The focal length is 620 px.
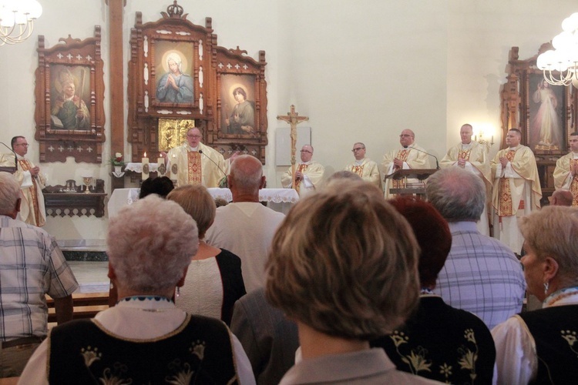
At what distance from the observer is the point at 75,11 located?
1151 cm

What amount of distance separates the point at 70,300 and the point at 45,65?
921 cm

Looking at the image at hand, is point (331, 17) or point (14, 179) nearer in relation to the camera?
point (14, 179)

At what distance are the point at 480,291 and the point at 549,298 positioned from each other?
1.12 ft

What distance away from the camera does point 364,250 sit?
41.4 inches

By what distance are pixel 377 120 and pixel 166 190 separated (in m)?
8.70

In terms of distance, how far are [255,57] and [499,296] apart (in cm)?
1070

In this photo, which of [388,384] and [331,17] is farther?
[331,17]

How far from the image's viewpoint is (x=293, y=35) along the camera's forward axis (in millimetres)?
12695

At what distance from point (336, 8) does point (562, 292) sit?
37.1 ft

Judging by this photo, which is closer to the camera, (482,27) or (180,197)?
(180,197)

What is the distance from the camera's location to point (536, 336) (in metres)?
1.89

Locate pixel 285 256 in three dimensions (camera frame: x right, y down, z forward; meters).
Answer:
(-0.01, 0.11, 1.09)

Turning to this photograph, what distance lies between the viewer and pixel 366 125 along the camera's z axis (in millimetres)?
12406

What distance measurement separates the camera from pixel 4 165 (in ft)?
32.7

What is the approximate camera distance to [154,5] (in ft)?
39.0

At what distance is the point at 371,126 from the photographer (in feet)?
40.6

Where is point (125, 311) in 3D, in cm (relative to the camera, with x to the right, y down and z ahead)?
(-44, 32, 166)

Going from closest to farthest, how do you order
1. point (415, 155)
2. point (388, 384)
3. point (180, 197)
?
point (388, 384) < point (180, 197) < point (415, 155)

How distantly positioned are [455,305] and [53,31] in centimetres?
1087

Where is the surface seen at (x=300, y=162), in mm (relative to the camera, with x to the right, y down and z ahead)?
(235, -583, 12133)

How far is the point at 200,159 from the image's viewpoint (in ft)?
33.9

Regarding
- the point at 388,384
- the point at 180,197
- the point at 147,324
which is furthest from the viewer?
the point at 180,197
